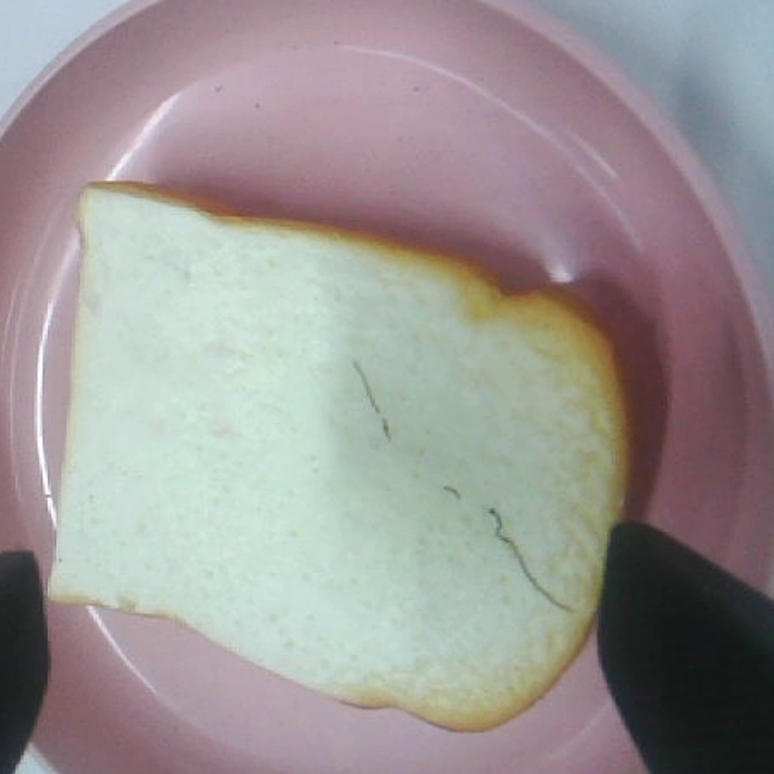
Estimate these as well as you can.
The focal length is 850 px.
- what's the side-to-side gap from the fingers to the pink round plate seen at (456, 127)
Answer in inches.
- right by 1.3 in
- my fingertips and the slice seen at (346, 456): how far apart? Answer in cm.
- around 6.5 cm
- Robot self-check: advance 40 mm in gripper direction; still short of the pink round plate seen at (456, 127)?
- yes
